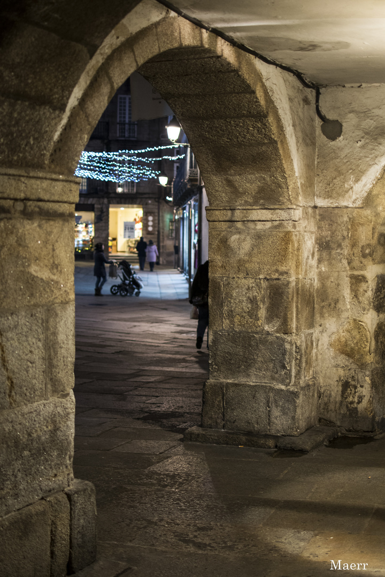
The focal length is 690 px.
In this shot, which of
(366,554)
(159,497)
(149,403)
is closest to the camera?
(366,554)

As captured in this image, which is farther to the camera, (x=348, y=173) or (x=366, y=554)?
(x=348, y=173)

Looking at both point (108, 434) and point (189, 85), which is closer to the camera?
point (189, 85)

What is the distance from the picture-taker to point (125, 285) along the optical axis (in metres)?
16.8

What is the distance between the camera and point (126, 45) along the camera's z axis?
3.20 meters

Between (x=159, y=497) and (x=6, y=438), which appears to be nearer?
(x=6, y=438)

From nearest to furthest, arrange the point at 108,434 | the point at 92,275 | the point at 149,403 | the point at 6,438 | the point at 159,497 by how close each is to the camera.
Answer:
1. the point at 6,438
2. the point at 159,497
3. the point at 108,434
4. the point at 149,403
5. the point at 92,275

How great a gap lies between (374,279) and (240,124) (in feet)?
5.61

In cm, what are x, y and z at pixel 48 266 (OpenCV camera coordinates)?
(-61, -9, 295)

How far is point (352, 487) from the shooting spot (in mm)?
4188

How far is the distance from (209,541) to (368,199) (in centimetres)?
312

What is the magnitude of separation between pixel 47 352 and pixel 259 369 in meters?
2.52

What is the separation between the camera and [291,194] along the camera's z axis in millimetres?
5043

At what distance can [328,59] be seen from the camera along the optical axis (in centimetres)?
458

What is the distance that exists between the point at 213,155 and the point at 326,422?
230 cm

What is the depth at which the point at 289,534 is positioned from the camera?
349 centimetres

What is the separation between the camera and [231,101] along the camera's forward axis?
14.9ft

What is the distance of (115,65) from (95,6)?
441 millimetres

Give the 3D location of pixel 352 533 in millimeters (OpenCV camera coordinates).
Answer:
(805, 1239, 3488)

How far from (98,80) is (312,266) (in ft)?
9.45

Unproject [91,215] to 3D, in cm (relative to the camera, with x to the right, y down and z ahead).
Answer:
(-531, -385, 3625)

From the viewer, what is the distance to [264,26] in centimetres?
392

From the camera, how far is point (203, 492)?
13.3 feet
